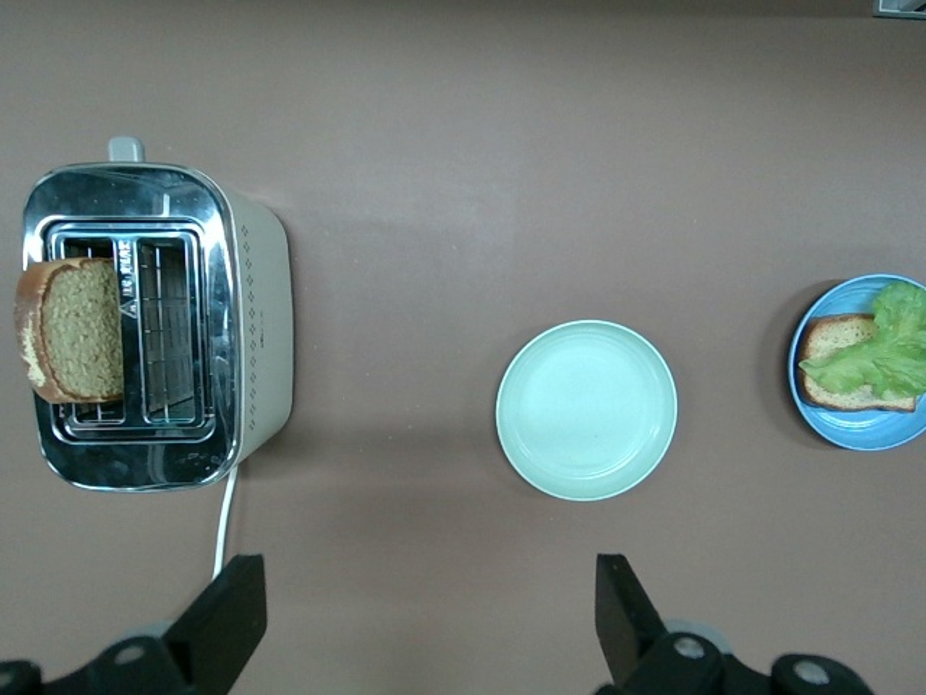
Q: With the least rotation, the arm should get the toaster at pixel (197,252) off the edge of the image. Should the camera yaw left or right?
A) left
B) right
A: B
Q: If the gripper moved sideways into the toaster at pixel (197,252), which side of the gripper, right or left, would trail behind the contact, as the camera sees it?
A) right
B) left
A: A
